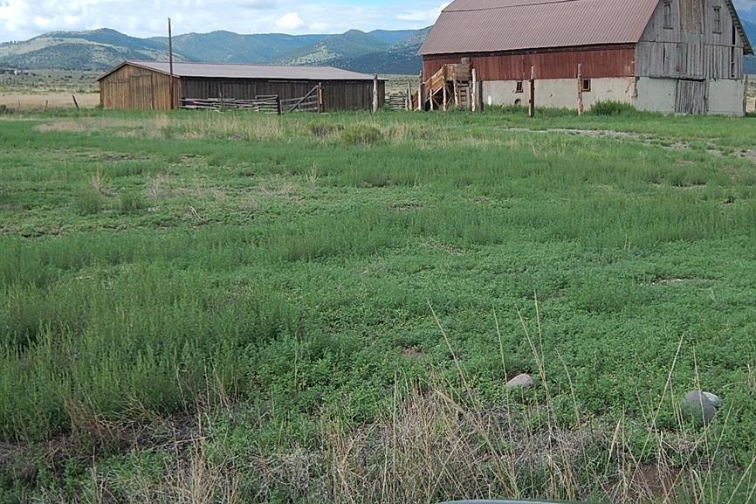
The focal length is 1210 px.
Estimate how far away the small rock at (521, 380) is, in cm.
735.0
